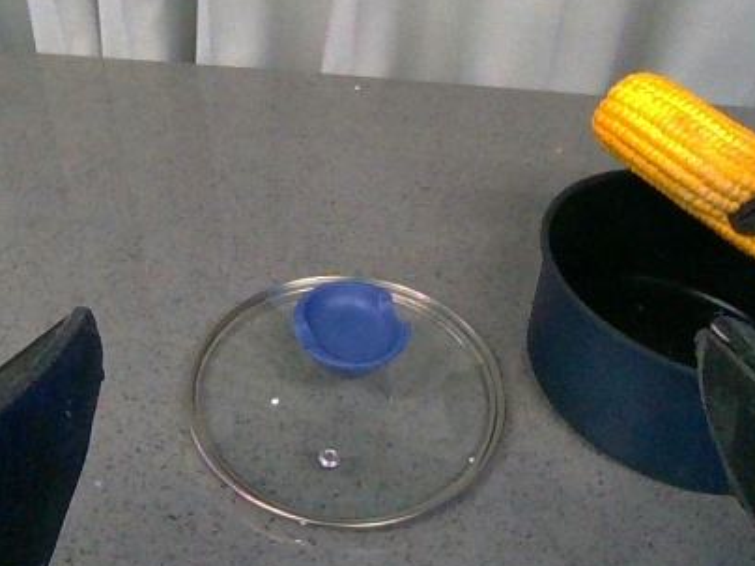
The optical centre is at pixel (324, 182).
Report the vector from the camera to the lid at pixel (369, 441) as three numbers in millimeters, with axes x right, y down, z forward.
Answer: (23, 130, 375)
